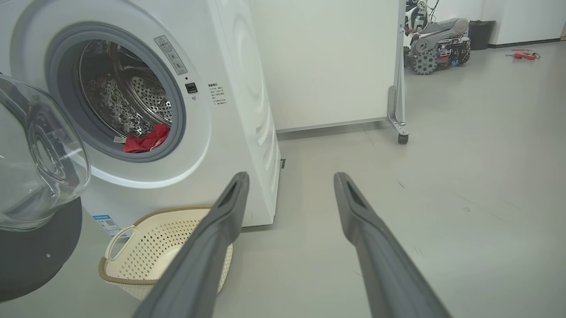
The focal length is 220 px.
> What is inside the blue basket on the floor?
The basket on the floor is cream-coloured with a tan rim, not blue, and no items can be seen in it.
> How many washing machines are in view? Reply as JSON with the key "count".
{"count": 1}
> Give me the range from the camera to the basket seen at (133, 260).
58.7 centimetres
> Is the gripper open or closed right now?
It is open.
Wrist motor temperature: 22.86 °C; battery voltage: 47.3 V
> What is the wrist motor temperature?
The wrist motor temperature is 22.86 °C.
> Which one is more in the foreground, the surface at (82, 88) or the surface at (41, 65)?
the surface at (41, 65)
